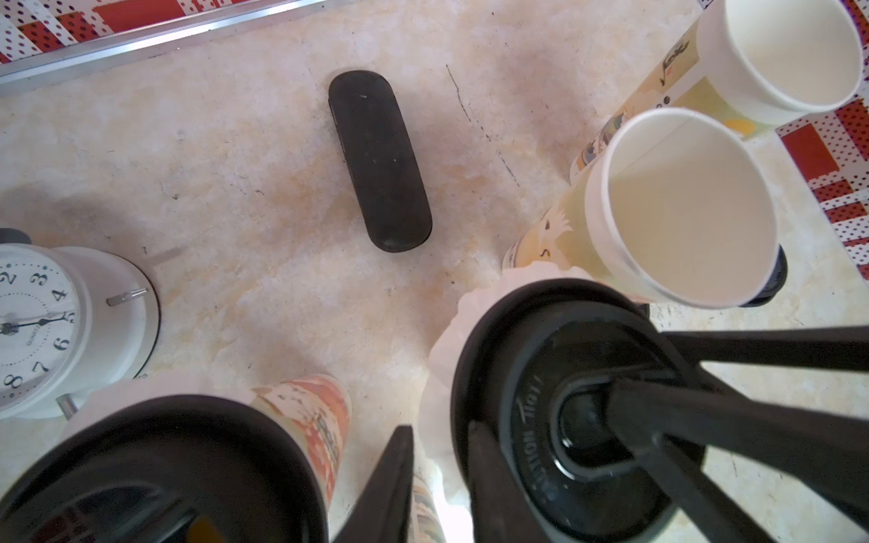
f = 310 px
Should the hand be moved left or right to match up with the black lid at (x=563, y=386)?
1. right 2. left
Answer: 1. right
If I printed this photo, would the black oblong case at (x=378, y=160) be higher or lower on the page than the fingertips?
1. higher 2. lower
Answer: 1. higher
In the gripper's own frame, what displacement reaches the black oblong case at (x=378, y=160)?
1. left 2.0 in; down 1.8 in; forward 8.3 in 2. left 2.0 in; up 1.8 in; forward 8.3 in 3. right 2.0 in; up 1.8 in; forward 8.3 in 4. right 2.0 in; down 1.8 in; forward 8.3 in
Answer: 2. left 2.0 in; up 1.8 in; forward 8.3 in
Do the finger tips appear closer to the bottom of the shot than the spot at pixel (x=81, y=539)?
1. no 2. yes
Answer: 1. no
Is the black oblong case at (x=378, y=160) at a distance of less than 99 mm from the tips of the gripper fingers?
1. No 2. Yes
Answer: 1. No
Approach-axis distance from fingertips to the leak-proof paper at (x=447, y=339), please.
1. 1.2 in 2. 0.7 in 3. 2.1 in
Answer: 1. 1.2 in
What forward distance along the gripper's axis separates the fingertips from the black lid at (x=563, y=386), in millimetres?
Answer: 7 mm
